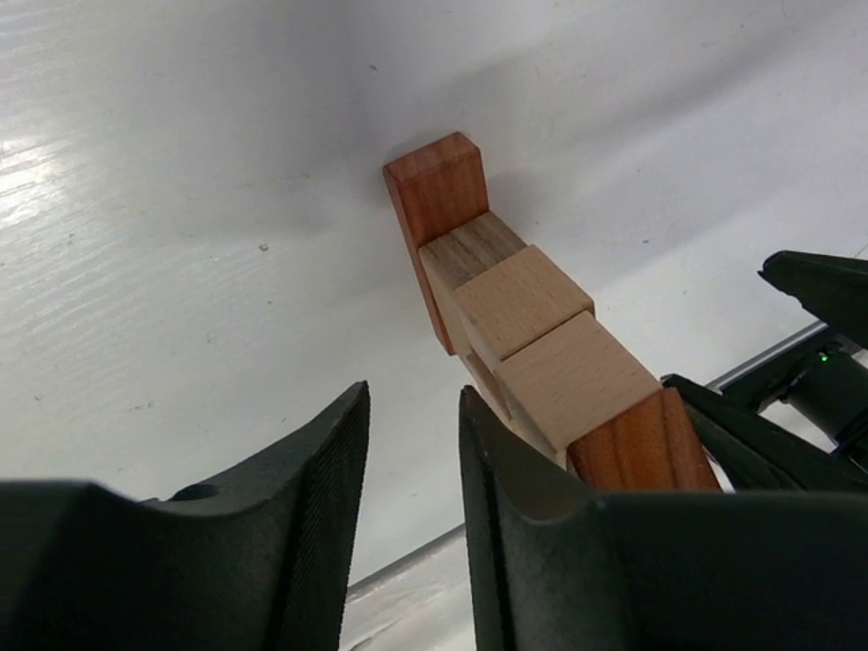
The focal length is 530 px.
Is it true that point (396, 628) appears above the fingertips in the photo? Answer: No.
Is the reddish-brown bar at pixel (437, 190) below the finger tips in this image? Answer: No.
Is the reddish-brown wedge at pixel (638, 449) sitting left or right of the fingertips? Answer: Horizontally, the reddish-brown wedge at pixel (638, 449) is offset from the gripper to the right.
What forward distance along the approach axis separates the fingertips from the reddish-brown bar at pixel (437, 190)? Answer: Measured along the approach axis, the fingertips are short of the reddish-brown bar at pixel (437, 190) by 2.4 in.
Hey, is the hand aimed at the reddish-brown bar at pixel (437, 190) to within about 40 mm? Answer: Yes.
